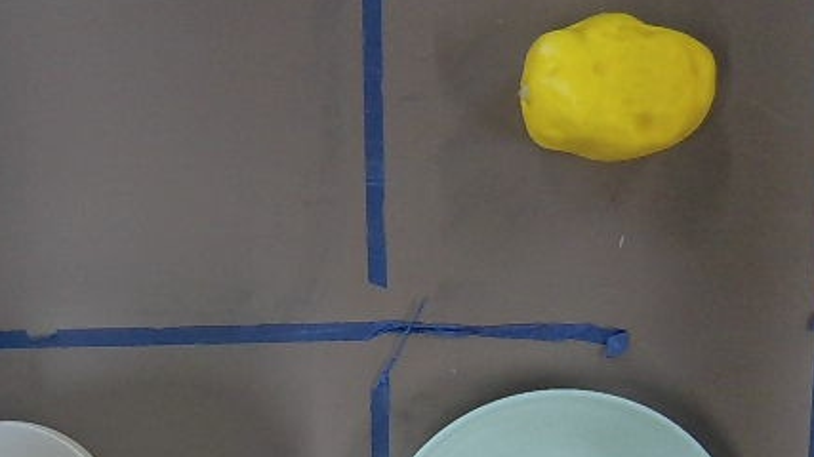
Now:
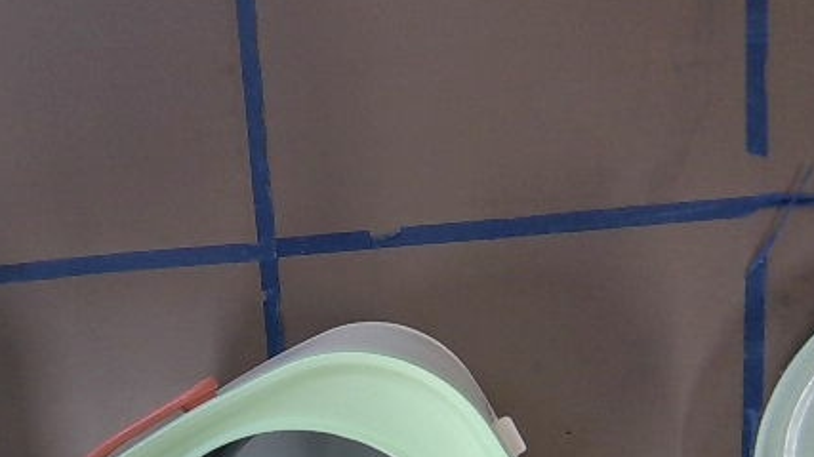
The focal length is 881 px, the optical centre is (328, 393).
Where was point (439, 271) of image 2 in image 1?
[92, 373]
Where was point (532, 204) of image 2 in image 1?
[179, 316]
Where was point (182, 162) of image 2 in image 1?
out of view
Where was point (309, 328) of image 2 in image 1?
out of view
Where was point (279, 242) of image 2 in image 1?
out of view
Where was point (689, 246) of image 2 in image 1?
[320, 363]
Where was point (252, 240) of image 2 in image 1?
out of view
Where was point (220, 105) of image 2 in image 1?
out of view
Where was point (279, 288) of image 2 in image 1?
out of view
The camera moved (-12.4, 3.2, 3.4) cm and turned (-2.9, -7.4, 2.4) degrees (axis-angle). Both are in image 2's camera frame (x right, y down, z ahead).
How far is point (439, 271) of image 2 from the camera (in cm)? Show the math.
Same point in image 1: (92, 373)
Lens distortion: small
With the camera's turn undone = (92, 373) rotated by (2.9, 7.4, -2.4) degrees = (209, 337)
Shift in x = 209 - 439 = -230 px
Pixels from centre = 209 - 328 = -119 px
Depth = (focal length * move right - pixels from centre * move ahead) / shift = (881 * (-12.4) - (-119) * 3.4) / (-230) = (-10924.4 - (-404.6)) / (-230) = -10519.8 / (-230) = 45.7 cm
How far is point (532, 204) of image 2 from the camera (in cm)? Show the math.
Same point in image 1: (179, 316)
Lens distortion: small
With the camera's turn undone = (179, 316) rotated by (2.9, 7.4, -2.4) degrees = (290, 276)
Shift in x = 290 - 532 = -242 px
Pixels from centre = 290 - 328 = -38 px
Depth = (focal length * move right - pixels from centre * move ahead) / shift = (881 * (-12.4) - (-38) * 3.4) / (-242) = (-10924.4 - (-129.2)) / (-242) = -10795.2 / (-242) = 44.6 cm
